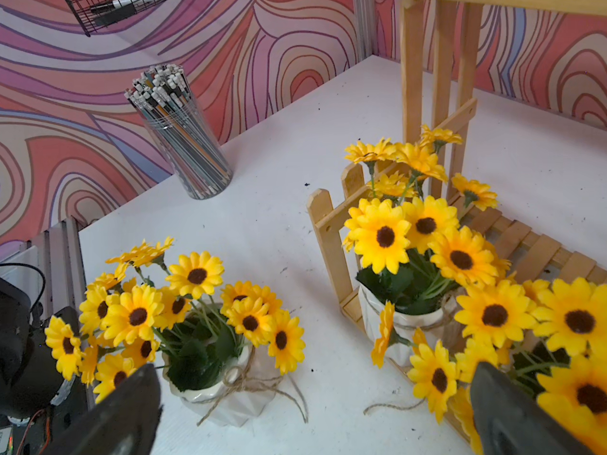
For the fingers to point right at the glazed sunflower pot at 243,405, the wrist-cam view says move down.
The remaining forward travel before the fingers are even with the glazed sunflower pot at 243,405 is 11.4 centimetres.
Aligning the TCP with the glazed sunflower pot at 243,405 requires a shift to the left.
